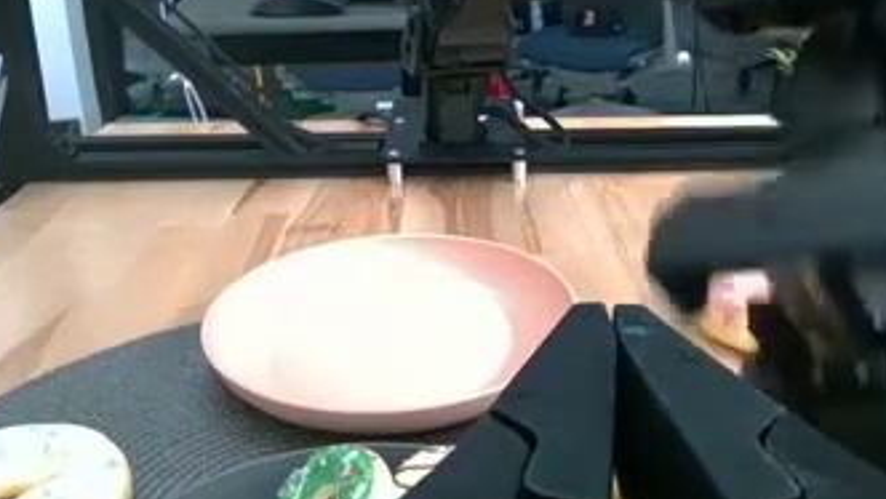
Tell the distance of the fingers tips to the white-iced donut @ column 36, row 476.
=> 0.313 m
